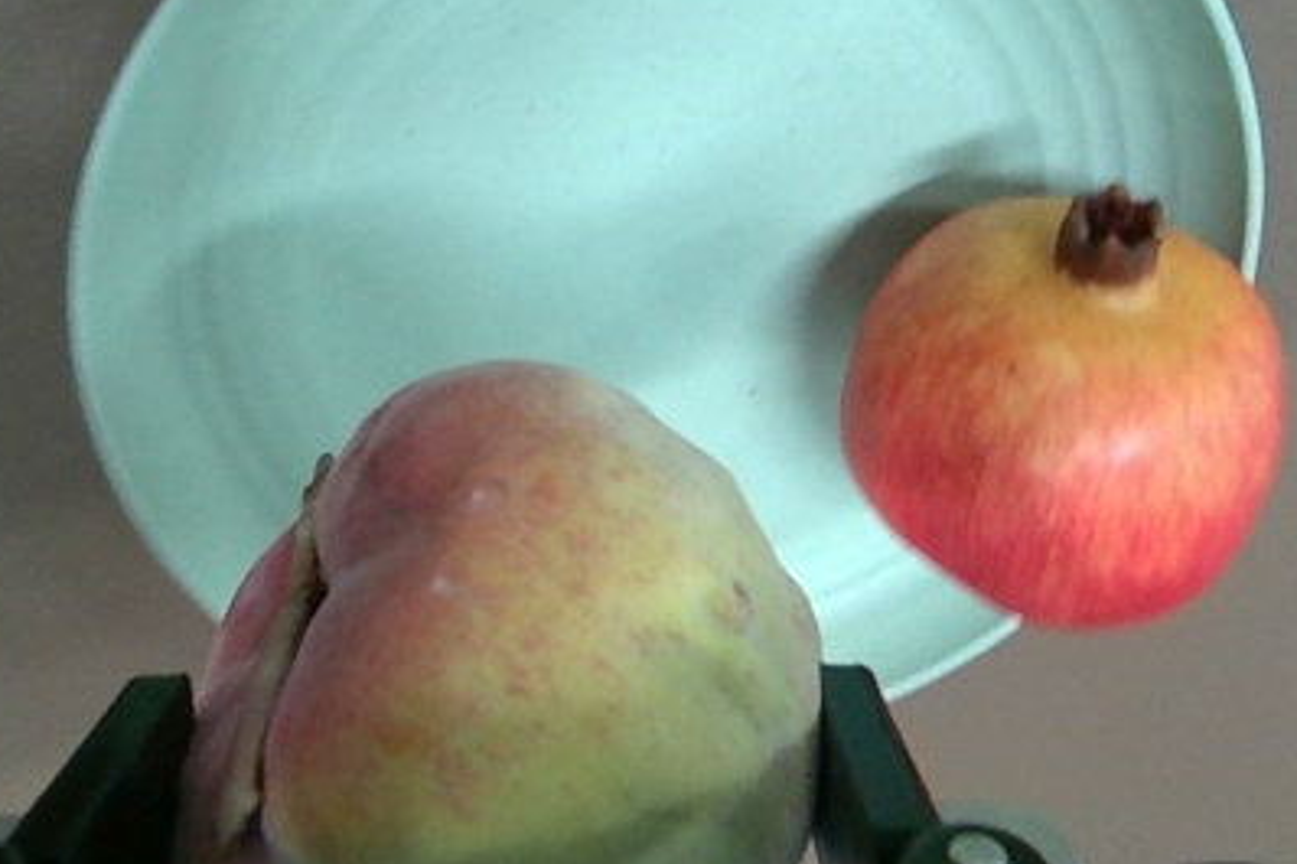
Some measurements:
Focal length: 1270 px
To grasp the red pomegranate at (1067, 415), the gripper must open about 74 millimetres.
As the crow flies, the red pomegranate at (1067, 415) to the pale green plate at (607, 53) is 102 millimetres.
